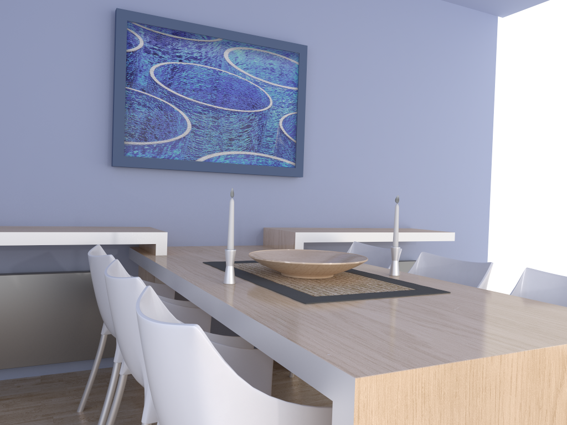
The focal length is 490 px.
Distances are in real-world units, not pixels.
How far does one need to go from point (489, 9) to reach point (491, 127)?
0.98 m

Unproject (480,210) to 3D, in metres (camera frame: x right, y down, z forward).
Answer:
(1.71, -0.02, 4.27)

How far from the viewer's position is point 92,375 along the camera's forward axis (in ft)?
7.60

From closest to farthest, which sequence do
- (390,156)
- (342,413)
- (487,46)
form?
1. (342,413)
2. (390,156)
3. (487,46)

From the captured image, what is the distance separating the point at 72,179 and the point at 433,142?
2.73 m

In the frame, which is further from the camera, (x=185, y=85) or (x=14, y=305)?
(x=185, y=85)

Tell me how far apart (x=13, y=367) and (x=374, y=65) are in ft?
10.1

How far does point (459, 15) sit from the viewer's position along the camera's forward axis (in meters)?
4.08

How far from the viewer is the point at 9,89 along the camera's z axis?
264 cm

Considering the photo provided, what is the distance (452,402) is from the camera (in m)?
0.97

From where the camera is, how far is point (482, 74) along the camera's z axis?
13.9ft

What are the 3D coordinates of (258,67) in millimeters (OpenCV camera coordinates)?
(-165, -950, 3210)

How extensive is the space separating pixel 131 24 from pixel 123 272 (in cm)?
170

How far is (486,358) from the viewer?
1008 mm

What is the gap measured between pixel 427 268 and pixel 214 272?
109 cm

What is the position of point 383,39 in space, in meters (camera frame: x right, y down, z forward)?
(0.76, -1.32, 3.74)

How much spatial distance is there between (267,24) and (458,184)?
6.77ft

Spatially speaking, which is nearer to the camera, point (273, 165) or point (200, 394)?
point (200, 394)

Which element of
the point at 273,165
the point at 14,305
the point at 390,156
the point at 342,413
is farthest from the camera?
the point at 390,156

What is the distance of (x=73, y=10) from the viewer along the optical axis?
277cm

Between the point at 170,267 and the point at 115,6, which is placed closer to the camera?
the point at 170,267

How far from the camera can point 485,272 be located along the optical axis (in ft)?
6.99

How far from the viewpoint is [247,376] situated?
1.42 metres
